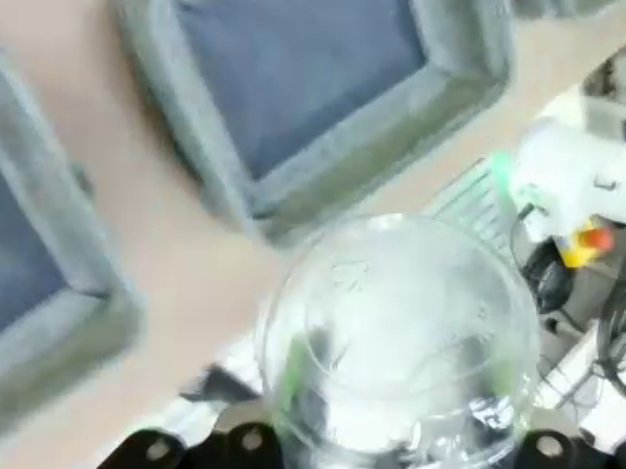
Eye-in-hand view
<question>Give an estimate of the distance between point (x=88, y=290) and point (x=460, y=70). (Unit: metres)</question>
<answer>My estimate is 0.383 m.</answer>
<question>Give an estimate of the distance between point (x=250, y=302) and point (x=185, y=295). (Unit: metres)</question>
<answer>My estimate is 0.064 m.</answer>
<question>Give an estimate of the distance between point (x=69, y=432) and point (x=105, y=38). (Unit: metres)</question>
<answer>My estimate is 0.326 m.</answer>
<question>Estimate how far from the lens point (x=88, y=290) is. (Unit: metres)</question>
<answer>Approximately 0.426 m.</answer>
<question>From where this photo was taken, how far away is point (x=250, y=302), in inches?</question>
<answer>Roughly 20.7 in.</answer>
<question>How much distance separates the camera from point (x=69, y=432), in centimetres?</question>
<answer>Roughly 46.9 cm from the viewpoint.</answer>
